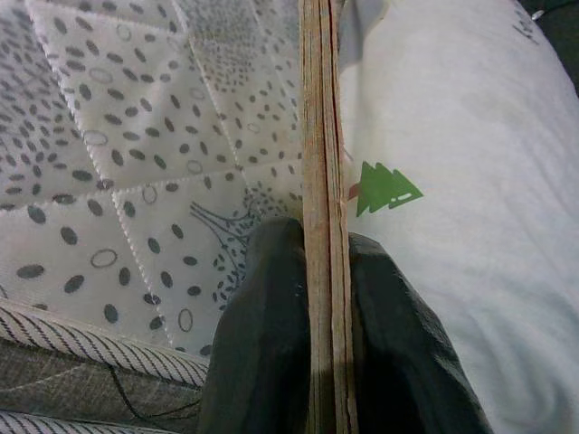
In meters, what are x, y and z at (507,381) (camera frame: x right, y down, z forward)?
(0.130, 0.099, 0.220)

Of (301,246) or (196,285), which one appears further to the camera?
(196,285)

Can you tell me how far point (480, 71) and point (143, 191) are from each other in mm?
278

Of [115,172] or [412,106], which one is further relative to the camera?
[412,106]

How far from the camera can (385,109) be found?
289 mm

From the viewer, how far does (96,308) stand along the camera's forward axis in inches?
6.48

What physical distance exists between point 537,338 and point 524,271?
40mm

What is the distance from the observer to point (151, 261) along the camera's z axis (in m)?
0.189

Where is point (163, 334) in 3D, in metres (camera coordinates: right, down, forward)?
(-0.064, 0.059, 0.183)

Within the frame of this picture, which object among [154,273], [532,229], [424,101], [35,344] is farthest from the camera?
[424,101]

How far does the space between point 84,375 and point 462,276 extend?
0.668ft

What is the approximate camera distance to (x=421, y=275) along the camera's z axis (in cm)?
21.8

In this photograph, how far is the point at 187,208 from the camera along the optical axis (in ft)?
0.706

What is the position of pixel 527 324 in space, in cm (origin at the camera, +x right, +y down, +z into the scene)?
(14.1, 6.4, 21.8)

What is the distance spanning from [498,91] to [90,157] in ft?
0.970

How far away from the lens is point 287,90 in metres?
0.340

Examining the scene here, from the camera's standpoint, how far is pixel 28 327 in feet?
0.481

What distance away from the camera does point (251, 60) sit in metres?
0.313

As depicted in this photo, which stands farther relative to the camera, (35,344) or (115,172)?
(115,172)

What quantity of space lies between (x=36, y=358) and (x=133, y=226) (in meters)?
0.069

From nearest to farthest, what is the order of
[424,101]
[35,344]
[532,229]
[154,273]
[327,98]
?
[327,98] < [35,344] < [154,273] < [532,229] < [424,101]

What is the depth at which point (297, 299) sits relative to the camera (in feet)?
0.203

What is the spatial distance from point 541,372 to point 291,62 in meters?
0.322
